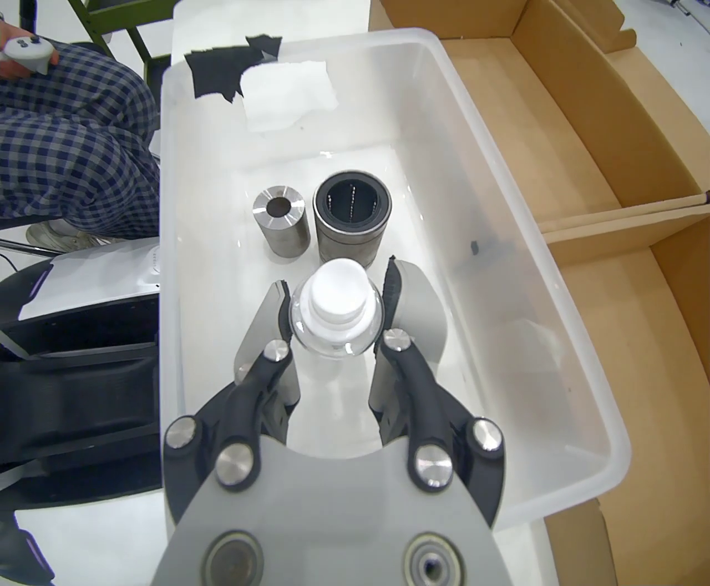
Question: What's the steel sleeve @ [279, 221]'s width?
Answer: about 3.5 cm

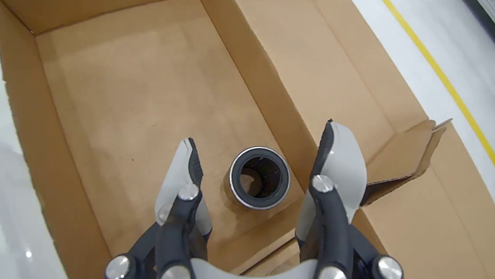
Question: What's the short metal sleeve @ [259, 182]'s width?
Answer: about 5.2 cm

